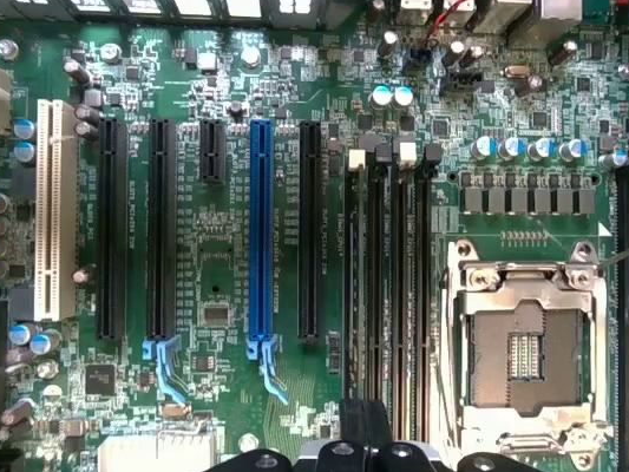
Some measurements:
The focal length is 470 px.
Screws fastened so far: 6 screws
<question>camera to pixel (519, 428) distance pls
Tell me briefly.</question>
<answer>Depth: 199 mm.</answer>
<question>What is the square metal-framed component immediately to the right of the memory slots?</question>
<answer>The processor socket</answer>
<question>Tell me the distance between pixel (25, 208) and the empty processor socket near (526, 356). Tell me briefly.</question>
<answer>Best guess: 224 mm.</answer>
<question>pixel (565, 354) vs pixel (256, 463), which is further away
Tell me briefly.</question>
<answer>pixel (565, 354)</answer>
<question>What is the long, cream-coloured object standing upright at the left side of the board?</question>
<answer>It is an expansion slot on the motherboard.</answer>
<question>the depth at the green motherboard near (221, 256)? Tell me briefly.</question>
<answer>198 mm from the camera.</answer>
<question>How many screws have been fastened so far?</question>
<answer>So far, 6 screws have been fastened.</answer>
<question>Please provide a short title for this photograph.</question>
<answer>Overhead view of a computer motherboard</answer>
